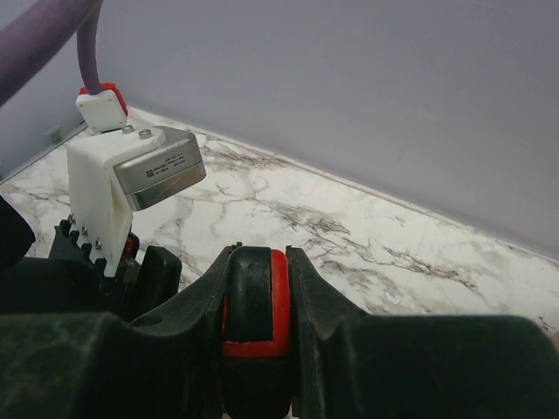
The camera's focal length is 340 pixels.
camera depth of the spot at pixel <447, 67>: 0.317 m
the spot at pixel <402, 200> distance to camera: 0.440 m
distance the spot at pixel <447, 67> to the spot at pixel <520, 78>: 0.060 m
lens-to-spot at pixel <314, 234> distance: 0.403 m
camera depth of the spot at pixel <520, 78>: 0.294 m
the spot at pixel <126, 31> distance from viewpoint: 0.484 m
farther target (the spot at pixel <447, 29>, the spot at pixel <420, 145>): the spot at pixel <420, 145>
